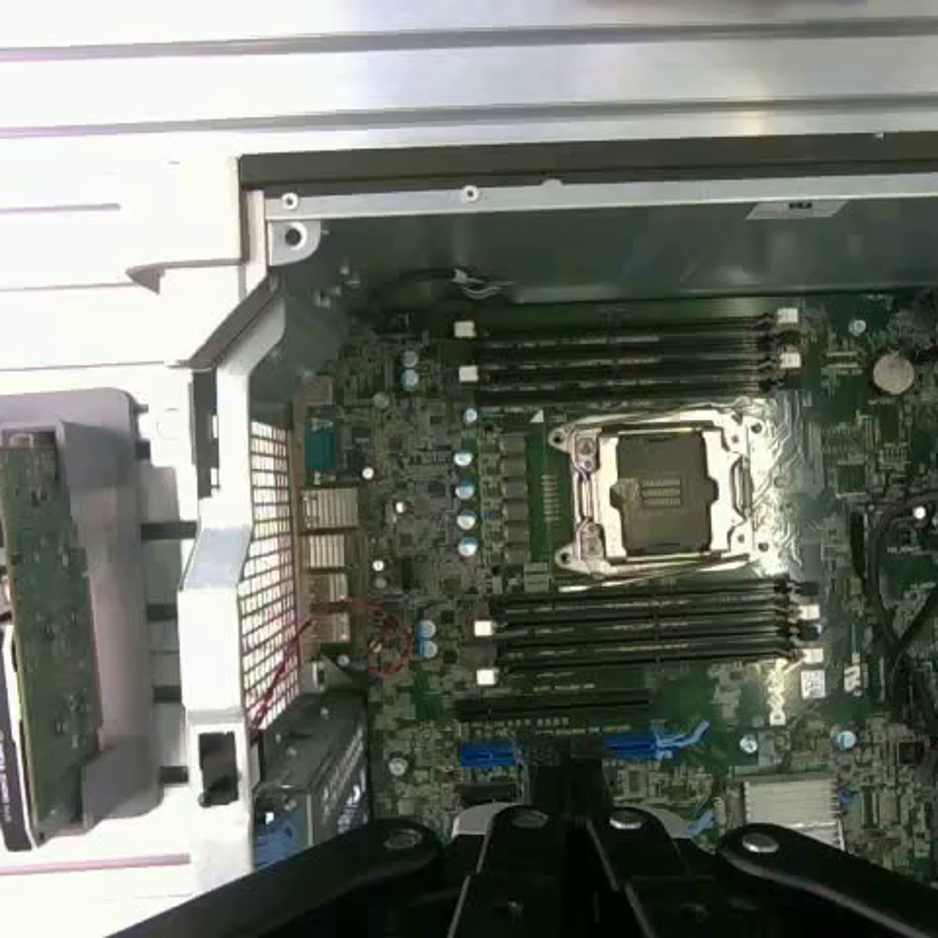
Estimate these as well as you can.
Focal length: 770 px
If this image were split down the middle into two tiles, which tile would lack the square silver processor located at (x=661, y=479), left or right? Left.
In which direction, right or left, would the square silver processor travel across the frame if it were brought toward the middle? Left.
